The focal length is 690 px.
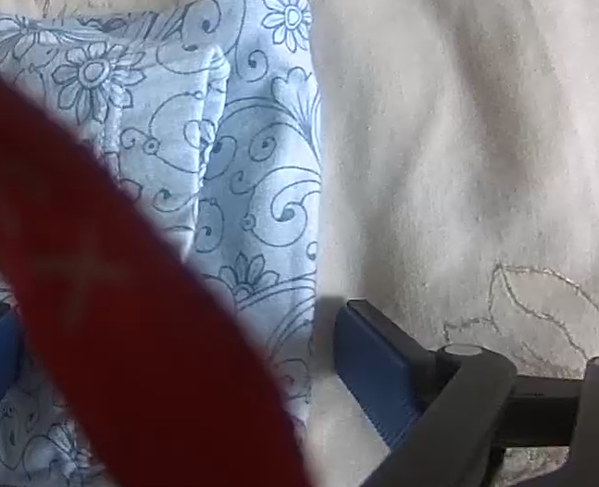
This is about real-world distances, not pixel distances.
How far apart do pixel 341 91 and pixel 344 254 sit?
0.039 metres

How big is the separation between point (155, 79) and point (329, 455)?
3.52 inches

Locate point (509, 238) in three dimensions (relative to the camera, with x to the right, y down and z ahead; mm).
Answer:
(45, 0, 143)

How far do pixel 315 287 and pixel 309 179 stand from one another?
0.024m

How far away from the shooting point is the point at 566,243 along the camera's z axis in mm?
141

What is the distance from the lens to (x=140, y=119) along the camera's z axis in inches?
5.72

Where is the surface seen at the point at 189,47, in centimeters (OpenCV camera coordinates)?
(-2.5, -4.5, 15.2)

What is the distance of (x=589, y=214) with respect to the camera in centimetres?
14.2

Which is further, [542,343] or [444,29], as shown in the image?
[444,29]

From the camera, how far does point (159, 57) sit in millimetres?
149

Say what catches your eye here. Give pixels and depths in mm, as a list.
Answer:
- bedspread (540, 14): 152 mm
- pants (244, 144): 152 mm

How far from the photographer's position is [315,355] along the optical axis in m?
0.146

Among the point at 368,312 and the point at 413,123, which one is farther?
the point at 413,123

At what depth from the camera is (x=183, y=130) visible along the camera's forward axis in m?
0.145

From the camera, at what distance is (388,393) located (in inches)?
4.35

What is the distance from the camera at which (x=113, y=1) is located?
0.595ft
